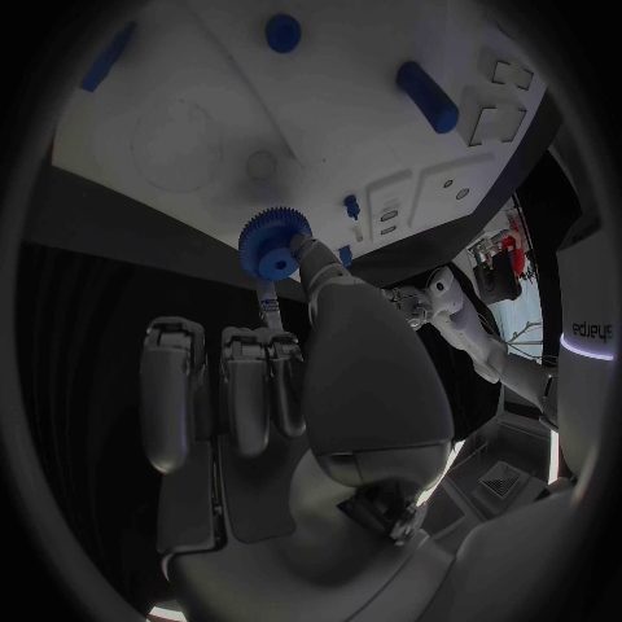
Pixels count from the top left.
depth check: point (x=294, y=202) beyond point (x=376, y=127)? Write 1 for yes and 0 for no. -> 1
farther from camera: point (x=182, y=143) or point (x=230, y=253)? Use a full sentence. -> Seen from the camera, of point (x=182, y=143) and point (x=230, y=253) the further one is point (x=230, y=253).
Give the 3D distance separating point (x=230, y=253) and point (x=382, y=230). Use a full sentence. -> In the real scene, point (x=230, y=253) and point (x=382, y=230) are separated by 22.3 cm, point to point.
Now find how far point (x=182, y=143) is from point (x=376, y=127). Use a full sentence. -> From point (x=376, y=127) to point (x=182, y=143) it is 13.0 cm.
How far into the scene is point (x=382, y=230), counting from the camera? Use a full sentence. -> From the lens, point (x=382, y=230) is about 23.8 cm away.
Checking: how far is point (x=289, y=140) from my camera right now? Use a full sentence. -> Along the camera's viewing axis, point (x=289, y=140) is 9.2 cm out.
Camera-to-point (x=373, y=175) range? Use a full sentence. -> Point (x=373, y=175) appears at a camera distance of 14.8 cm.
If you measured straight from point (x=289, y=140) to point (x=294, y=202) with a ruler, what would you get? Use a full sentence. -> Measured point to point, point (x=289, y=140) and point (x=294, y=202) are 7.2 cm apart.
